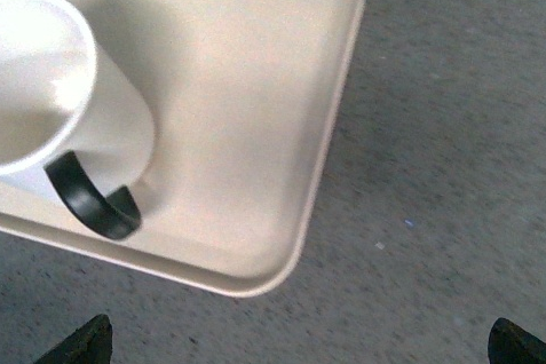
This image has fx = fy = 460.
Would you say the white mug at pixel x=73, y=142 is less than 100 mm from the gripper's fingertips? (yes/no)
No.
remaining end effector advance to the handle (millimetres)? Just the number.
89
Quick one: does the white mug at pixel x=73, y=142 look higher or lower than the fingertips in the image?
Higher.
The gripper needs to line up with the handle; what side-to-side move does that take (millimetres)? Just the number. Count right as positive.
-71
